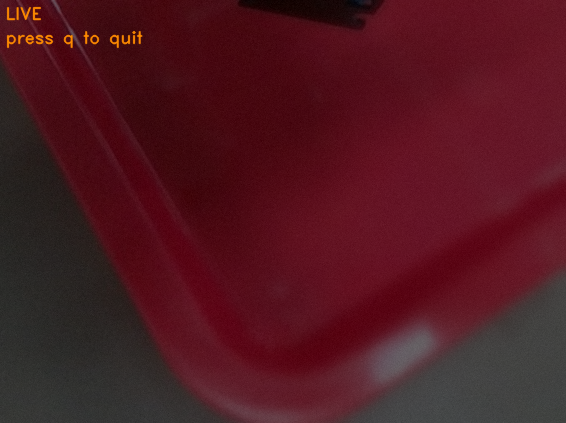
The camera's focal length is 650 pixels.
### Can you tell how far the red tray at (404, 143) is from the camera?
Maybe 22 centimetres.

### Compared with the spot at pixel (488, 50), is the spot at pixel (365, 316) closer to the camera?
yes

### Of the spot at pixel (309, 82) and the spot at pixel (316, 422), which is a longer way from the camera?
The spot at pixel (309, 82) is the more distant one.

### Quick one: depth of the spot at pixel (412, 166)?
Somewhere near 21 centimetres.

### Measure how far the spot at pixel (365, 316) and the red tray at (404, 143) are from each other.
6 centimetres or so.

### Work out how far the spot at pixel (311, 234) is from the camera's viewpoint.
It's about 20 centimetres away.

